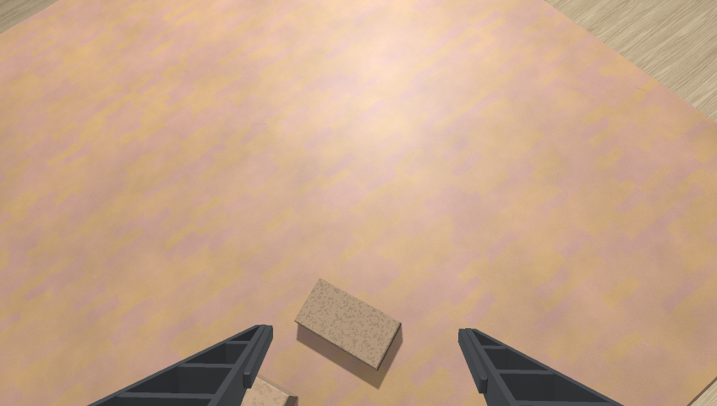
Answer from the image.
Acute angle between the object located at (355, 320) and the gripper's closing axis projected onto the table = 29°
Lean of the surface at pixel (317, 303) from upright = 90°
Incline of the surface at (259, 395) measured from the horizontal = 0°
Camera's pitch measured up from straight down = 25°
